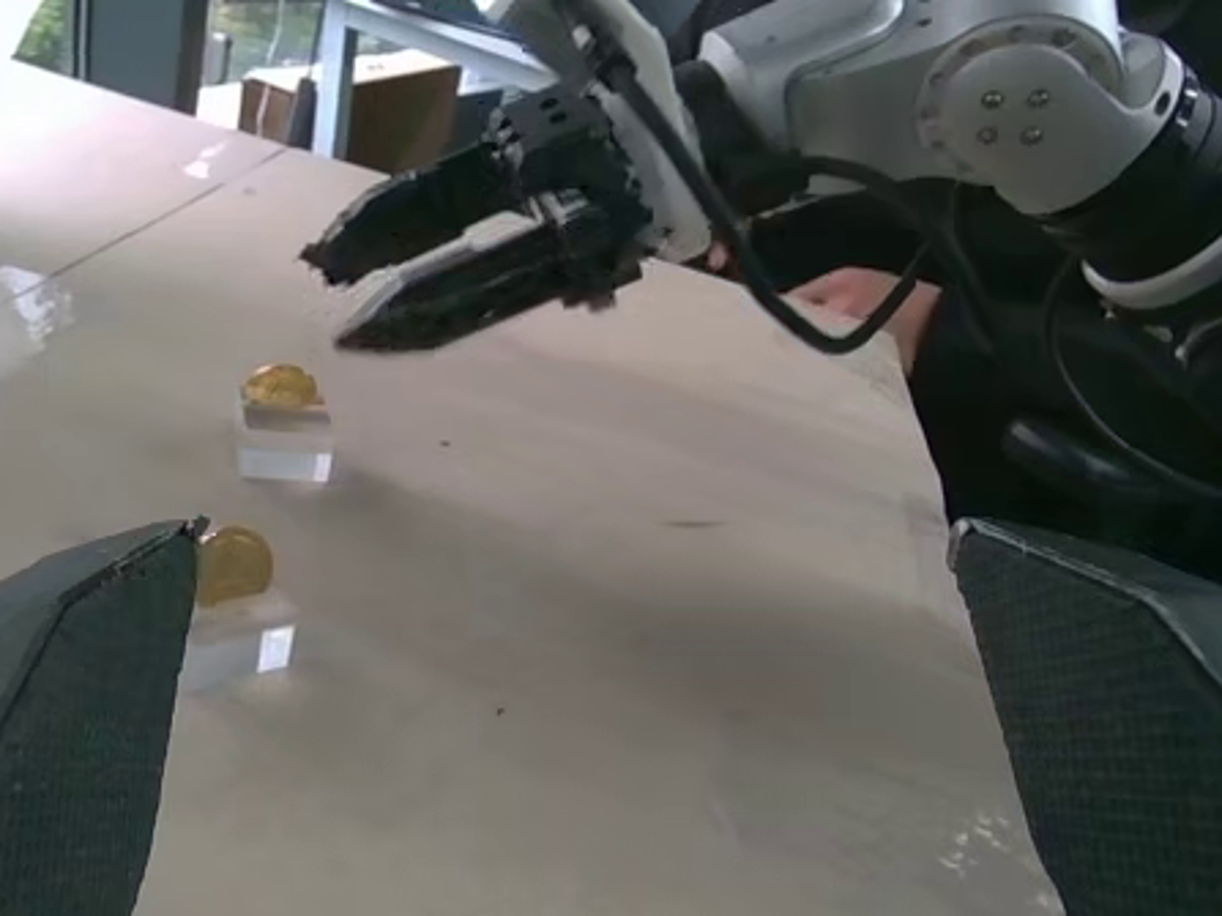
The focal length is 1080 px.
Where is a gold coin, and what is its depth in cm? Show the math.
Position in the image: (233, 553)
Endpoints: (235, 526), (235, 600)
Size in pixels = 600 - 526 = 74 px
True size ≈ 1.9 cm
Distance from the camera = focal length × true size / size in pixels = 1080 × 1.9 / 74 = 27.7 cm
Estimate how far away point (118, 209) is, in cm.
51.5
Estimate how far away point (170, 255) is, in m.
0.484
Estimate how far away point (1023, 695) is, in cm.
9.1
